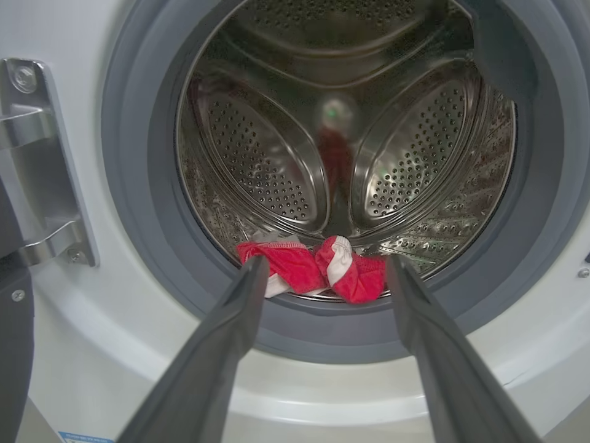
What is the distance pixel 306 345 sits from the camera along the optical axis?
287 millimetres

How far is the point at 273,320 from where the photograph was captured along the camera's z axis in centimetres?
29.7

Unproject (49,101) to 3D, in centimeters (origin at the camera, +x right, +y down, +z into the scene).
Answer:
(-14.1, -6.9, 17.9)

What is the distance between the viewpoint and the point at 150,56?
163 mm

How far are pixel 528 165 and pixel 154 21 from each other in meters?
0.26

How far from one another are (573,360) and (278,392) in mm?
285

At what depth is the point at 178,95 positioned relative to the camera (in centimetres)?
19.6

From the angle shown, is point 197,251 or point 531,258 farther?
point 197,251

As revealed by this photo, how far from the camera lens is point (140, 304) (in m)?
0.27

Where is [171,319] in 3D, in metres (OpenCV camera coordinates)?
(-0.107, 0.087, 0.277)

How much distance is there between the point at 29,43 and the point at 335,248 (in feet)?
0.89

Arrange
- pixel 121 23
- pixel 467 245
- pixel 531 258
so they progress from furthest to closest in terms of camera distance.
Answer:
pixel 467 245, pixel 531 258, pixel 121 23

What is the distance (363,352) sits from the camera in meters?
0.28

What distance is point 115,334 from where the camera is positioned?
0.28m

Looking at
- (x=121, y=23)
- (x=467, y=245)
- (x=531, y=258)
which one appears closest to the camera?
(x=121, y=23)

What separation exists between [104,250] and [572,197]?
1.117 feet

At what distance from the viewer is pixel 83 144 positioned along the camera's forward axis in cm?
19.5

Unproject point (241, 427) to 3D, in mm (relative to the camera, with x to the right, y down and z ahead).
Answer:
(-57, 221, 329)

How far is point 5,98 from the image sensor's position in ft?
0.57

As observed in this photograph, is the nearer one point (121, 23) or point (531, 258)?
point (121, 23)

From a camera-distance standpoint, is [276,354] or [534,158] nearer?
[534,158]

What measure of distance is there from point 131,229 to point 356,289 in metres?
0.22

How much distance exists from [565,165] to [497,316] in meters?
0.14
